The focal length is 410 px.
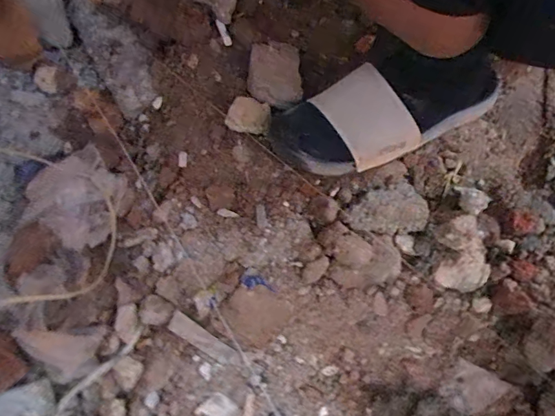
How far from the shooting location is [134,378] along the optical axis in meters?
0.400

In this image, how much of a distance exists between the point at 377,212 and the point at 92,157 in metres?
0.317

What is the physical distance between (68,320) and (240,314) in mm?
173

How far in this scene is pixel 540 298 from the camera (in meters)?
0.426

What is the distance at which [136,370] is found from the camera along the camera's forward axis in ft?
1.314

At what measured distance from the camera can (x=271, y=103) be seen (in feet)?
1.618

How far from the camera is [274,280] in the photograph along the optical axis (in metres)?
0.440

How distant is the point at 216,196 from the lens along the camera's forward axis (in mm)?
471

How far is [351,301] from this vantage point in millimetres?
437

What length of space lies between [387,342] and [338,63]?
335 millimetres

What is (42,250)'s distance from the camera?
1.392 ft

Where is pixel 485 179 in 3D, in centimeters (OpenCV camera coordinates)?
(23.6, -3.3, 46.8)

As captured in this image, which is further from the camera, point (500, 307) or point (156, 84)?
point (156, 84)

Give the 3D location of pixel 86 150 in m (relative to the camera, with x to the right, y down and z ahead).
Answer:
(-0.211, -0.063, 0.455)

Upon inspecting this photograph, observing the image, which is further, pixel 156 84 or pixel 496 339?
pixel 156 84

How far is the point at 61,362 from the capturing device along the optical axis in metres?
0.410

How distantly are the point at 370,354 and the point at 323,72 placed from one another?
13.24 inches

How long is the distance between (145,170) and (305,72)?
0.231 metres

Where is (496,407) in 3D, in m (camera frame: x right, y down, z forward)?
(0.217, 0.198, 0.409)

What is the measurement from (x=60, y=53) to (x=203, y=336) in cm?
39.4

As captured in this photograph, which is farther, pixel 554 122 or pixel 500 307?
pixel 554 122
